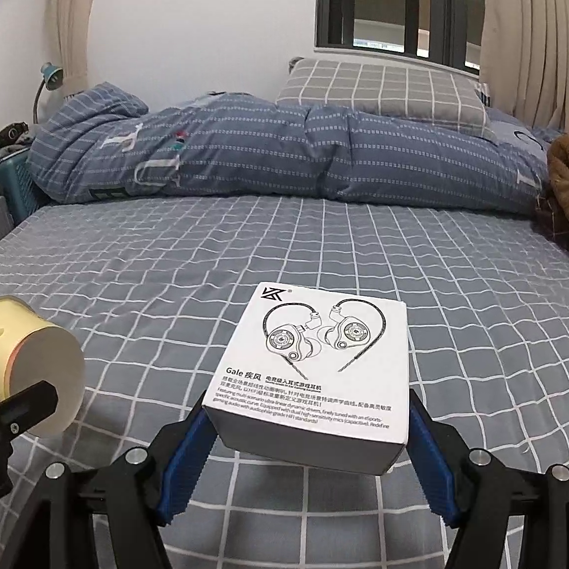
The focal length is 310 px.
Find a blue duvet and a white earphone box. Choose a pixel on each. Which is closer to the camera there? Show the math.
Blue duvet: at (222, 145), depth ≈ 58.0 cm
White earphone box: at (310, 382), depth ≈ 10.4 cm
Depths: 10.4 < 58.0
Answer: white earphone box
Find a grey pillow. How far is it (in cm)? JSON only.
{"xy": [434, 95], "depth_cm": 62.5}
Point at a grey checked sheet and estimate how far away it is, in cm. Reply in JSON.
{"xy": [541, 368], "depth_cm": 26.0}
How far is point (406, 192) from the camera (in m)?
0.63
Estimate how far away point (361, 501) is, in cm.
17.4
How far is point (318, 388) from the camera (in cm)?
10.2
